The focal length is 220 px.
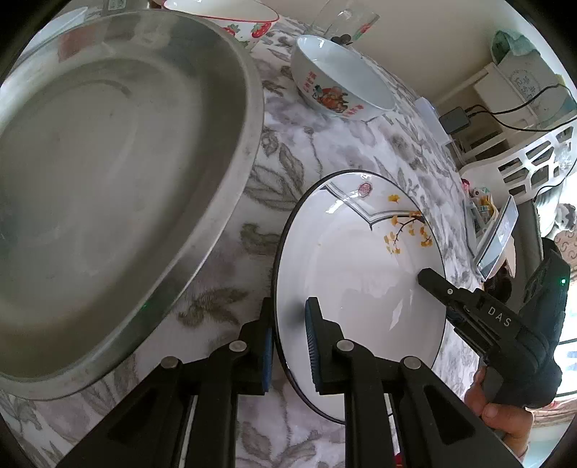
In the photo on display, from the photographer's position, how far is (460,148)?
1.667ft

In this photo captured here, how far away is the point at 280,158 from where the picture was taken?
0.15 meters

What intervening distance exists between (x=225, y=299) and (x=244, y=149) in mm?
79

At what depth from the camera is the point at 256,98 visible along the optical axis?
3.10 inches

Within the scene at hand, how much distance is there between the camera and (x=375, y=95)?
0.590ft

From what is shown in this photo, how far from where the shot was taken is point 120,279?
71 millimetres

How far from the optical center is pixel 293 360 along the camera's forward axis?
0.10m

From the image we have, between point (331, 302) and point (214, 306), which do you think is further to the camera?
point (331, 302)

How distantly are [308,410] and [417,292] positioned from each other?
0.14 meters

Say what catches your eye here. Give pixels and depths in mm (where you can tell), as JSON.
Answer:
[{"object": "large steel basin", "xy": [108, 172], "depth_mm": 93}, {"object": "white plate", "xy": [360, 273], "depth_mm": 157}, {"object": "strawberry bowl", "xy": [230, 14]}]

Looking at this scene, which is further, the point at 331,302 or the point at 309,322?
the point at 331,302

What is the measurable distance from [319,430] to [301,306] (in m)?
0.10

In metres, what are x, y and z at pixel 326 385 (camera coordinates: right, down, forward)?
(0.013, 0.046, 0.063)

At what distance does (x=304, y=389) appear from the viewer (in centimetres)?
9.5

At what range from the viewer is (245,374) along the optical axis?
6.6 centimetres

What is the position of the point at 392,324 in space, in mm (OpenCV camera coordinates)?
(88, 65, 163)

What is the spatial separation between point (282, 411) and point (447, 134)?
1.736 ft

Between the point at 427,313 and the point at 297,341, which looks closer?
the point at 297,341
